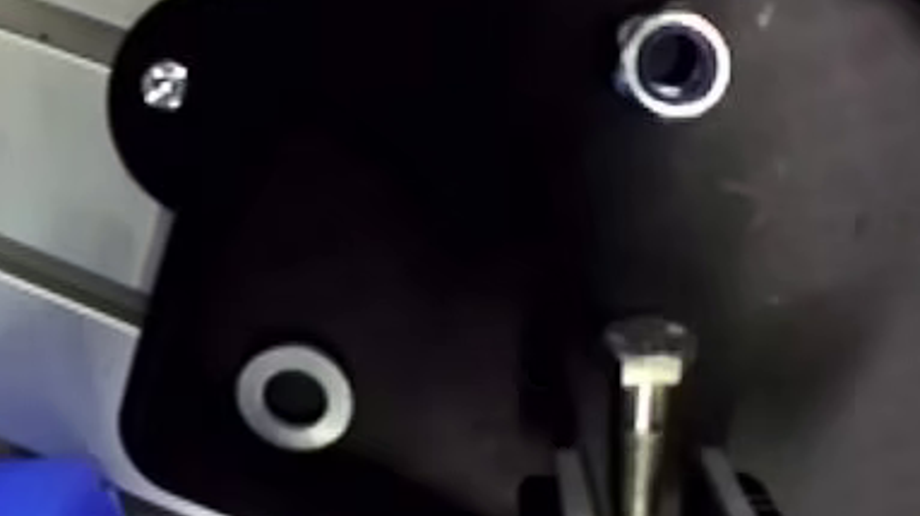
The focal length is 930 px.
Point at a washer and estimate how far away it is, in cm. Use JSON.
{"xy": [287, 358], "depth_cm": 17.6}
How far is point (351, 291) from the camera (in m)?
0.172
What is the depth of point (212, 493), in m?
0.180
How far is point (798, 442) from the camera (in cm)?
18.6
